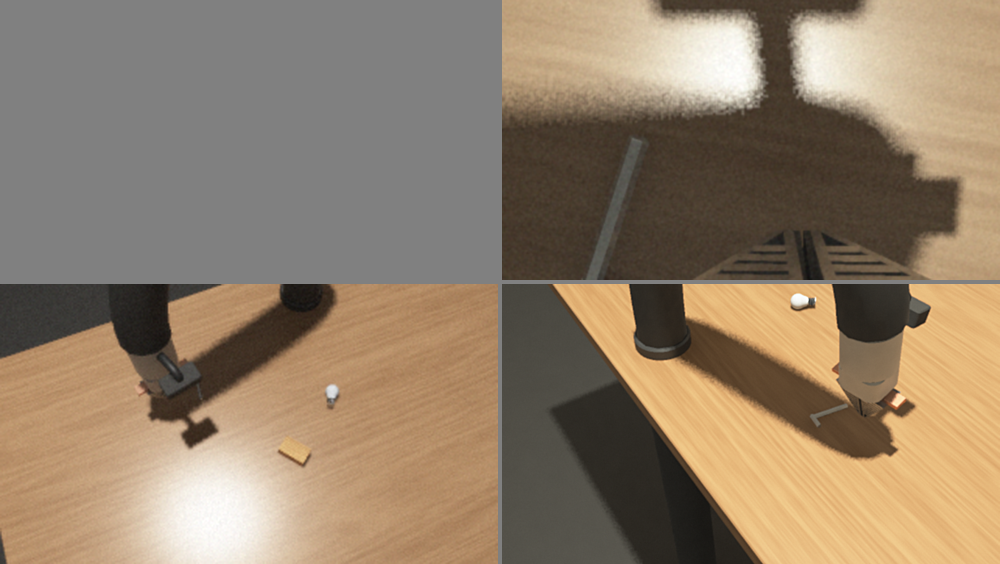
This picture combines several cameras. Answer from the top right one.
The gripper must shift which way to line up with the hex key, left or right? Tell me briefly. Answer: Left, judging by the image.
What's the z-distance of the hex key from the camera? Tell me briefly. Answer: 16.2 cm or so.
